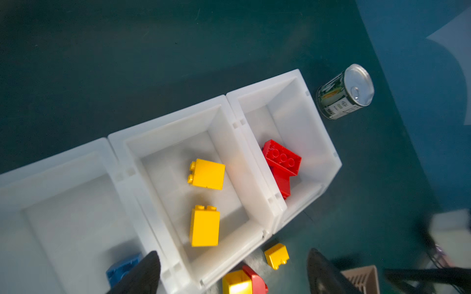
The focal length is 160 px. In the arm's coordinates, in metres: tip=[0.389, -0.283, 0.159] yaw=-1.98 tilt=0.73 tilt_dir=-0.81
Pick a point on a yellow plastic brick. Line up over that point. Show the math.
Yellow plastic brick: at (277, 256)
Spot straight below the gripper: (201, 221)
Gap right in the image ≈ 0.119 m
Gap up in the image ≈ -0.058 m
Image right, in the arm's axes = (cos(yaw), sin(yaw)) = (cos(-1.98), sin(-1.98)) = (-0.398, -0.917)
Image up, in the arm's axes = (-sin(yaw), cos(yaw)) = (0.917, -0.398)
Move = gap right × image right + gap up × image up = 0.119 × (-0.398, -0.917) + (-0.058) × (0.917, -0.398) = (-0.101, -0.086) m
Goal = tip + move = (0.389, -0.283) + (-0.101, -0.086) = (0.288, -0.369) m
Length of the move = √((-0.101)² + (-0.086)²) = 0.133 m
Already lined up (within 0.02 m)? 0.133 ≥ 0.02, so no
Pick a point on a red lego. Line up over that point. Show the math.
Red lego: at (257, 281)
Spot straight below the gripper: (201, 221)
Gap right in the image ≈ 0.078 m
Gap up in the image ≈ -0.076 m
Image right, in the arm's axes = (cos(yaw), sin(yaw)) = (cos(-1.98), sin(-1.98)) = (-0.398, -0.917)
Image up, in the arm's axes = (-sin(yaw), cos(yaw)) = (0.917, -0.398)
Move = gap right × image right + gap up × image up = 0.078 × (-0.398, -0.917) + (-0.076) × (0.917, -0.398) = (-0.101, -0.041) m
Goal = tip + move = (0.389, -0.283) + (-0.101, -0.041) = (0.288, -0.324) m
Length of the move = √((-0.101)² + (-0.041)²) = 0.109 m
Already lined up (within 0.02 m)? 0.109 ≥ 0.02, so no
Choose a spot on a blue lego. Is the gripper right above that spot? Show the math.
Blue lego: at (120, 268)
Spot straight below the gripper: (201, 221)
Gap right in the image ≈ -0.084 m
Gap up in the image ≈ -0.044 m
Image right, in the arm's axes = (cos(yaw), sin(yaw)) = (cos(-1.98), sin(-1.98)) = (-0.398, -0.917)
Image up, in the arm's axes = (-sin(yaw), cos(yaw)) = (0.917, -0.398)
Move = gap right × image right + gap up × image up = -0.084 × (-0.398, -0.917) + (-0.044) × (0.917, -0.398) = (-0.007, 0.095) m
Goal = tip + move = (0.389, -0.283) + (-0.007, 0.095) = (0.382, -0.188) m
Length of the move = √((-0.007)² + 0.095²) = 0.095 m
Lined up (within 0.02 m)? 0.095 ≥ 0.02, so no
